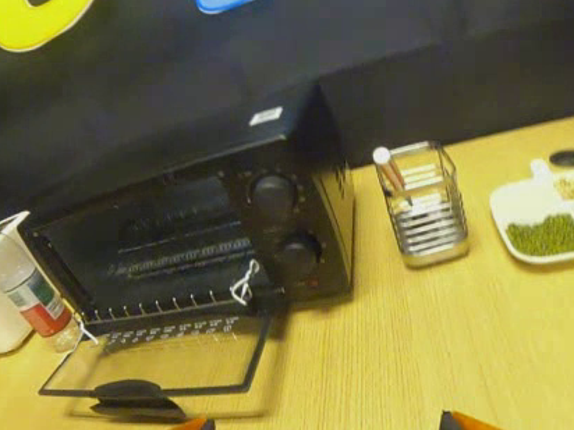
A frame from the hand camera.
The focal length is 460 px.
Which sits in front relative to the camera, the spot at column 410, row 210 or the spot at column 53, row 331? spot at column 410, row 210
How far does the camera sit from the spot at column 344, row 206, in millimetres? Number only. 500
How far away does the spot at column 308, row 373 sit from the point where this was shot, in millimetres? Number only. 357
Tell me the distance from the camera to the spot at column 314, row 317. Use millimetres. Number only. 428
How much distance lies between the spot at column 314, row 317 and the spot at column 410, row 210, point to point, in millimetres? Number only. 157
